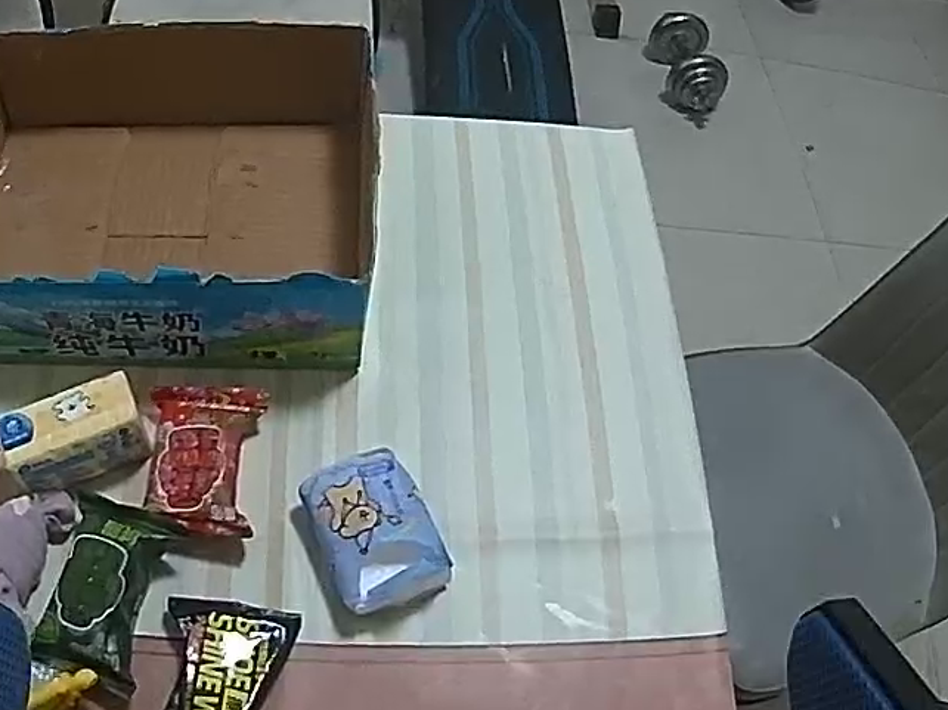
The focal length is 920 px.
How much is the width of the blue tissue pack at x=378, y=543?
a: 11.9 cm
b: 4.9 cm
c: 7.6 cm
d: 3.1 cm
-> c
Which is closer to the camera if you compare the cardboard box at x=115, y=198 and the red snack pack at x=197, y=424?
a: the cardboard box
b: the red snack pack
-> b
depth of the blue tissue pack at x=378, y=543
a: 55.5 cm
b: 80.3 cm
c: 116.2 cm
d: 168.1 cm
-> a
